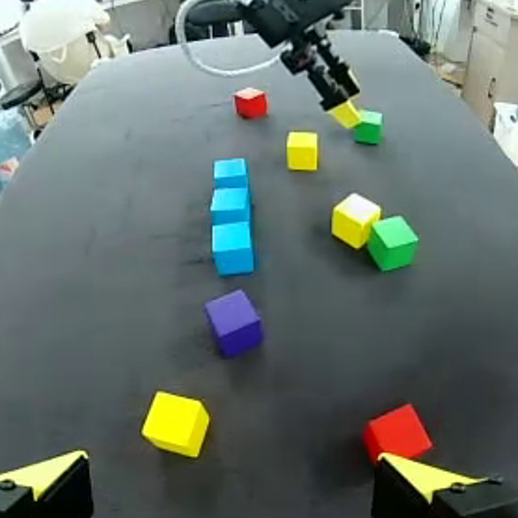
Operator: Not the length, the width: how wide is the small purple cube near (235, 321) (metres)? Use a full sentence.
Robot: A gripper closing on the small purple cube near (235, 321) needs an opening of about 0.031 m.
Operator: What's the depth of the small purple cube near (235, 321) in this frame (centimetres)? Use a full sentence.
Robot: The range from the camera to the small purple cube near (235, 321) is 26.5 cm.
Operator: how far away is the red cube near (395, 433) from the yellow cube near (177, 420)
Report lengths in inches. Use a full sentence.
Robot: Going straight from the yellow cube near (177, 420) to the red cube near (395, 433) covers 5.1 in.
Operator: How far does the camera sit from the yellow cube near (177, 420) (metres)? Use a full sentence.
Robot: The distance from the camera to the yellow cube near (177, 420) is 0.231 m.
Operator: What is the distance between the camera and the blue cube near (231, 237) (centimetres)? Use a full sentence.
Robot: The blue cube near (231, 237) lies at roughly 30.9 cm from the camera.
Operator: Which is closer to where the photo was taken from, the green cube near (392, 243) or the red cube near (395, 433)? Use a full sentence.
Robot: Out of the green cube near (392, 243) and the red cube near (395, 433), closest to the camera is the red cube.
